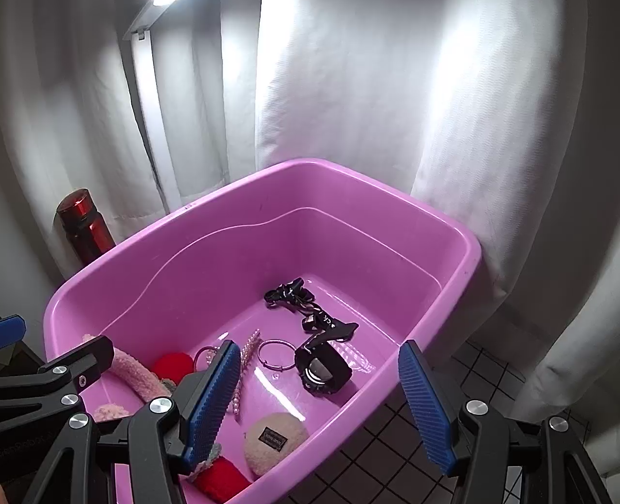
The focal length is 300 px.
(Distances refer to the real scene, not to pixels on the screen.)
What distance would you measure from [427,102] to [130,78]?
0.417 meters

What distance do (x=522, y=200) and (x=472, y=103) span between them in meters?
0.087

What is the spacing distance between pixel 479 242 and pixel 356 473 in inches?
10.52

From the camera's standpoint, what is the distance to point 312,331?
38.7cm

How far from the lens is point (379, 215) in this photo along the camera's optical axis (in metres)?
0.322

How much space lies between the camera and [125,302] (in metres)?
0.263

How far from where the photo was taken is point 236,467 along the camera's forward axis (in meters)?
0.253

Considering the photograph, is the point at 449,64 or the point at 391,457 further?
the point at 391,457

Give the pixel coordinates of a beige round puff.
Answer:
(274, 442)

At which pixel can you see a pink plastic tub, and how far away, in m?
(362, 209), 0.337 m

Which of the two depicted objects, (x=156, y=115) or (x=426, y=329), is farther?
(x=156, y=115)

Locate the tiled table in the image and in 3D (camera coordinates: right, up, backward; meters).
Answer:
(416, 491), at (0.112, -0.252, -0.229)

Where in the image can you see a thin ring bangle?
[277, 354]

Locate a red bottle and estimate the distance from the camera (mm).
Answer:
(85, 228), 360 mm

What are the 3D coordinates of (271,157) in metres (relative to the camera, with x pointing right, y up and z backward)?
(-0.046, 0.114, -0.346)

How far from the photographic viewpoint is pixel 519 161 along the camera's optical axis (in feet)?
0.575

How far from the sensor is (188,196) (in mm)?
531

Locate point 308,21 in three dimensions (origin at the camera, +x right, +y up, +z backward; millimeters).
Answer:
(-4, 238, -241)

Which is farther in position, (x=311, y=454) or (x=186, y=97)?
(x=186, y=97)

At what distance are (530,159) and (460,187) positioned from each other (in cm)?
7.9

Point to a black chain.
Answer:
(292,294)

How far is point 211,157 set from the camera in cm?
53.2

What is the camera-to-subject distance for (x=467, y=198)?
240mm
